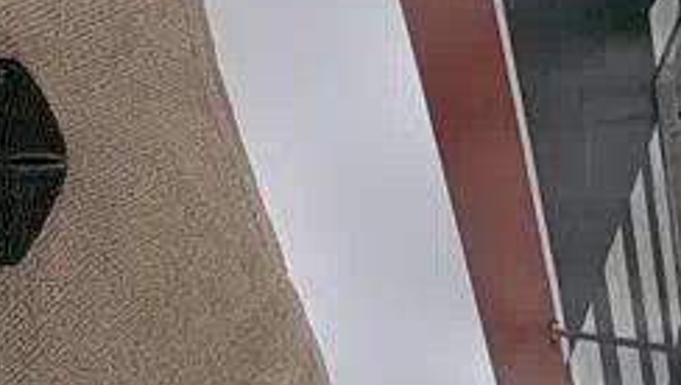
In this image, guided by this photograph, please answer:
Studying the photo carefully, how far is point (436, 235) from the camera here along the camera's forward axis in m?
0.410

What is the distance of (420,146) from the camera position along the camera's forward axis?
39.2 centimetres

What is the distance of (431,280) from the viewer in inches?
15.86

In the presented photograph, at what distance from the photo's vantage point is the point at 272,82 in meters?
0.278

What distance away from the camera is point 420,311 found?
39.2 cm

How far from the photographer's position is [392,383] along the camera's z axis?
1.202ft
